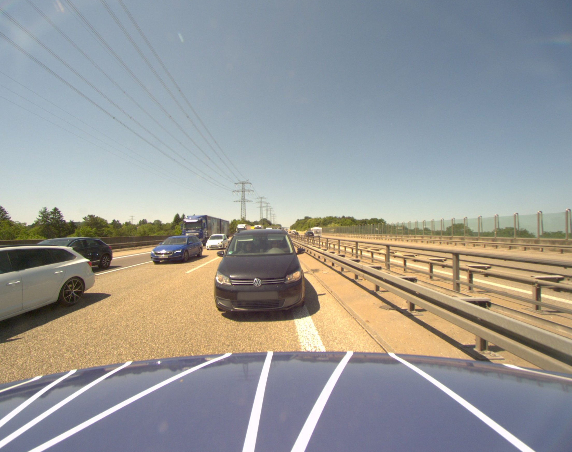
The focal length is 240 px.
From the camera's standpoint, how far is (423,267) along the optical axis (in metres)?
7.85

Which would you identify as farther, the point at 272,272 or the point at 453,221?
the point at 453,221

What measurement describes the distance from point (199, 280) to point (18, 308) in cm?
469

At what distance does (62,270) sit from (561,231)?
105ft

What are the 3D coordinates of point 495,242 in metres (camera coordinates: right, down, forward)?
(22.06, 1.80, 26.70)

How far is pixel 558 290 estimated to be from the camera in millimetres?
4249

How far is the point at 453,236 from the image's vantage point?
3269 centimetres

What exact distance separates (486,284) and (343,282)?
129 inches

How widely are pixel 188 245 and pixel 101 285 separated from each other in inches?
227

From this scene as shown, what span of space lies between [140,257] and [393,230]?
45305 millimetres

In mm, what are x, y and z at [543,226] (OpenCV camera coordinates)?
(22690, 113, 22707)

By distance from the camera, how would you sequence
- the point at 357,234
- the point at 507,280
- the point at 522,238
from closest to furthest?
the point at 507,280
the point at 522,238
the point at 357,234

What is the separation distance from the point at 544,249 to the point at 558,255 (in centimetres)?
110

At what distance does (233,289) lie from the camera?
3.86m

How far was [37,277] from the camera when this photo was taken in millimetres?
4223

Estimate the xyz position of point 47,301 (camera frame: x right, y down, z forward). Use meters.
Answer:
(-4.79, 1.51, 4.33)

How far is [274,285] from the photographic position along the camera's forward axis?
397 cm

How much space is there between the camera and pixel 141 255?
18921mm

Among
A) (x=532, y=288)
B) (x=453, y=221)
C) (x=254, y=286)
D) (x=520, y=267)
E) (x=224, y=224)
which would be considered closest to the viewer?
(x=254, y=286)

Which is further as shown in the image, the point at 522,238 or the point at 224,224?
the point at 224,224

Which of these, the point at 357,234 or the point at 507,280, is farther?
the point at 357,234

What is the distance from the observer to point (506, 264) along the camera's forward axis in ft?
44.6

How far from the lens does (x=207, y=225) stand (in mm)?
29778
